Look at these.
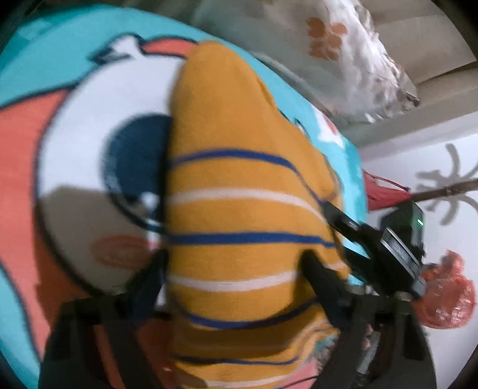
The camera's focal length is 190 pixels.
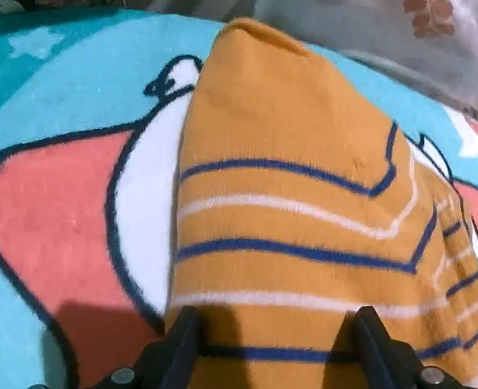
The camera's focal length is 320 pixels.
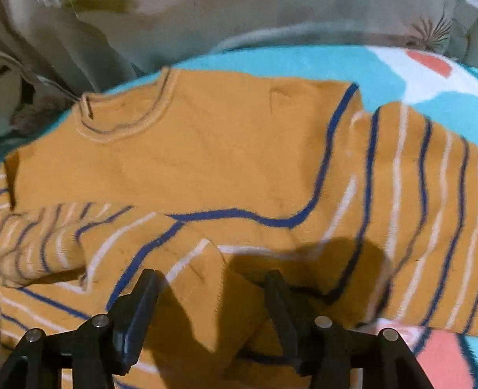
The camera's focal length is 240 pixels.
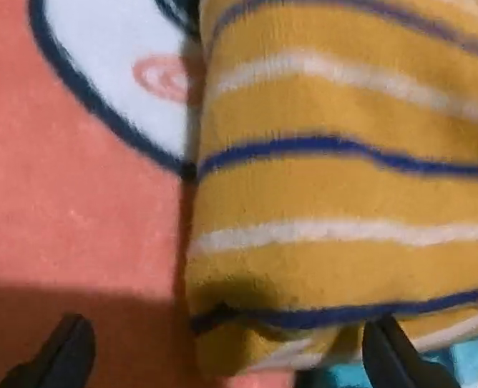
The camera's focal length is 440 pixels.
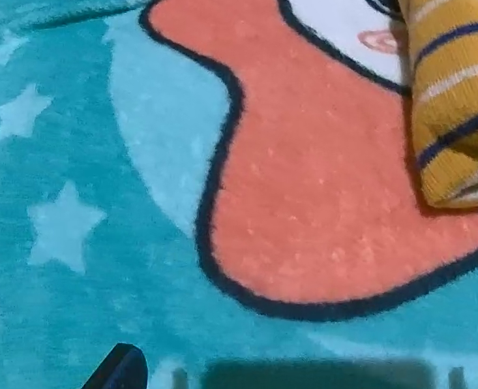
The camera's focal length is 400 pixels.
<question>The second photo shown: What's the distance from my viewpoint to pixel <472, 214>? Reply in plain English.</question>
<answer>The depth is 284 millimeters.</answer>
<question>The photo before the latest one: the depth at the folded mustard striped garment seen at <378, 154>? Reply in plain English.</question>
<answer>Estimated at 108 millimeters.</answer>
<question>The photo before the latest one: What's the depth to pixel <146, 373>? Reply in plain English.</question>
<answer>It's about 128 millimeters away.</answer>
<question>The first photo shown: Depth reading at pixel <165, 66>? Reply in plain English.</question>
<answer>Its depth is about 133 millimeters.</answer>
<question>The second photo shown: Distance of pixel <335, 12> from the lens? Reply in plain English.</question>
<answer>It's roughly 279 millimeters from the lens.</answer>
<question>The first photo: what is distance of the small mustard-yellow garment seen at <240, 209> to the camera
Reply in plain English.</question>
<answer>It's roughly 82 millimeters from the lens.</answer>
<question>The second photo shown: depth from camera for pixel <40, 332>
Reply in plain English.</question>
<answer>Approximately 139 millimeters.</answer>
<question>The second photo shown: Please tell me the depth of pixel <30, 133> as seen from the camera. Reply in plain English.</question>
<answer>About 189 millimeters from the camera.</answer>
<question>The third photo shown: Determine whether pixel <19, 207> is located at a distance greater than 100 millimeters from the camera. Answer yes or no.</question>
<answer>yes</answer>
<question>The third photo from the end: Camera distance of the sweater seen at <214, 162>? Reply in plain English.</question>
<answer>Roughly 188 millimeters from the viewpoint.</answer>
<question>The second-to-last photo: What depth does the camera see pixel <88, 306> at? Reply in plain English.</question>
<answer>It's about 130 millimeters away.</answer>
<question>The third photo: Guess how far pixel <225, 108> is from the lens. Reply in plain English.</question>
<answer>Roughly 199 millimeters from the viewpoint.</answer>
